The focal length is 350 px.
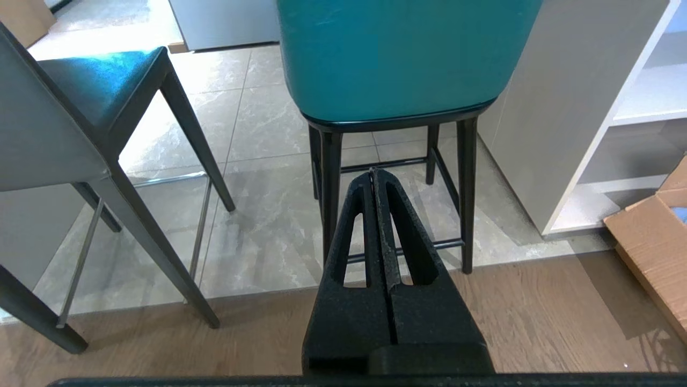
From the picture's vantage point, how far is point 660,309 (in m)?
0.830

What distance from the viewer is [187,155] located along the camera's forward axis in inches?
54.38

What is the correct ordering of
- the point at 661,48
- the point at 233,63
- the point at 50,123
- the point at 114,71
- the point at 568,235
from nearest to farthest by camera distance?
the point at 50,123 → the point at 114,71 → the point at 661,48 → the point at 568,235 → the point at 233,63

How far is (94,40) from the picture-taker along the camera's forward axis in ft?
7.813

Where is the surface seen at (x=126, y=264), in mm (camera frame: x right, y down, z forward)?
(-660, 218, 1037)

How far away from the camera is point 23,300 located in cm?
71.7

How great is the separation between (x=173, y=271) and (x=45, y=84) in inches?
16.06

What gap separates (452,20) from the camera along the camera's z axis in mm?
430

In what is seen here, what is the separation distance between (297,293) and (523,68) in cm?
83.8

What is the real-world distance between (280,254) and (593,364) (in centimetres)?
82.0

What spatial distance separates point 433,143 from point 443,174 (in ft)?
0.384

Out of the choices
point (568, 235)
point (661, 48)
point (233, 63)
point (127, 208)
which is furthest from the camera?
point (233, 63)

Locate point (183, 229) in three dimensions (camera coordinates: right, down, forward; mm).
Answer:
(-522, 122, 1116)

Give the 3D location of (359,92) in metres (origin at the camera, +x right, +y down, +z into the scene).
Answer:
(0.020, -0.145, 0.508)

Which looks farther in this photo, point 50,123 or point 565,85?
point 565,85

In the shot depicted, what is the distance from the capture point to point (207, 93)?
5.561 ft

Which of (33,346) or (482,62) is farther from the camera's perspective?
(33,346)

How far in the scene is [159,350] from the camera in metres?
0.853

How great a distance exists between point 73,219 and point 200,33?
4.082 feet

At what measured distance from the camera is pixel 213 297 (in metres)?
0.945

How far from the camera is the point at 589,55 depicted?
66.6 cm

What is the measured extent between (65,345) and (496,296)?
1066 millimetres
